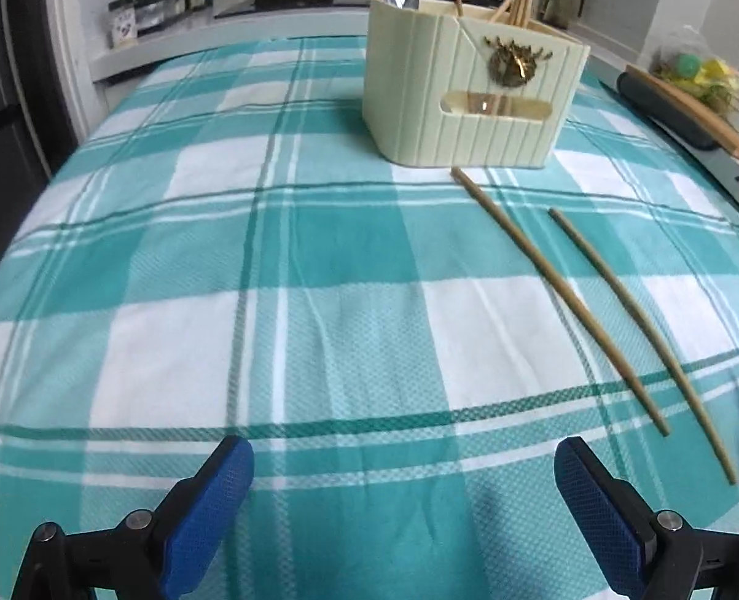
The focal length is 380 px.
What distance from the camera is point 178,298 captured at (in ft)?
0.621

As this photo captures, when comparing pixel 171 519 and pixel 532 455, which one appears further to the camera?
pixel 532 455

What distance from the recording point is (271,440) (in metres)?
0.144

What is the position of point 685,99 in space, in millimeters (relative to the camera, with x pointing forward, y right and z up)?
(417, 531, 372)

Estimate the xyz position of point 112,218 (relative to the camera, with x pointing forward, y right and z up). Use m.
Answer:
(0.235, -0.195, 0.065)

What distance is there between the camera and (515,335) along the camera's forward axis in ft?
0.596

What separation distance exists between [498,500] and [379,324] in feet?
0.320

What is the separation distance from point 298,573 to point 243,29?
0.735 meters

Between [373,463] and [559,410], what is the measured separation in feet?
0.293

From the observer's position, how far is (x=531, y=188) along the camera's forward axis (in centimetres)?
27.4

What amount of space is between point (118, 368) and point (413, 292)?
6.30 inches

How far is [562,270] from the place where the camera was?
0.710ft

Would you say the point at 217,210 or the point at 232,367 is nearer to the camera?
the point at 232,367

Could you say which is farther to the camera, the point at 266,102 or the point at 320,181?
the point at 266,102

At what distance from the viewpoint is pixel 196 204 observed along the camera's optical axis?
241mm

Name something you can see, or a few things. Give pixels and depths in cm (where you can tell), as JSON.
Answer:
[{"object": "wooden cutting board", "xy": [694, 110]}, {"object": "teal checked tablecloth", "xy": [281, 327], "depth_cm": 18.0}, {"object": "cream ribbed utensil holder", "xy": [466, 92], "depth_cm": 23.2}]

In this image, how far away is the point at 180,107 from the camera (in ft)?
1.200

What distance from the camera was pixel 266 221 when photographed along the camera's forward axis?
0.229 metres
